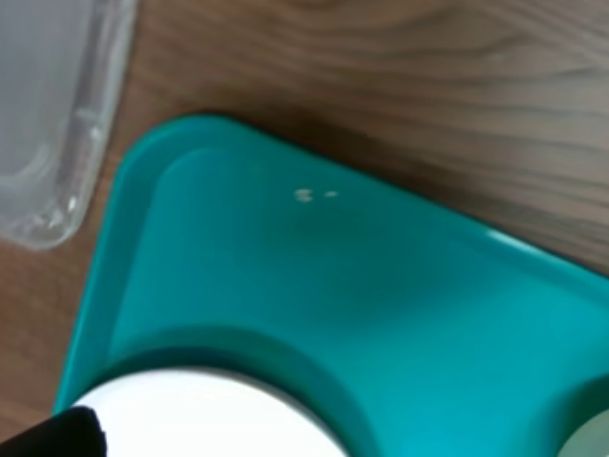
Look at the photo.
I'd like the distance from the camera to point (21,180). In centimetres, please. 29.2
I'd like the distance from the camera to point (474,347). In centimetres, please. 25.6
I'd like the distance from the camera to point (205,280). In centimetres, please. 28.1
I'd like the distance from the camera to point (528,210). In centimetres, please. 23.7
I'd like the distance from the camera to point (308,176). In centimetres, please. 25.4
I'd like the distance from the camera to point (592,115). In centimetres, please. 22.1
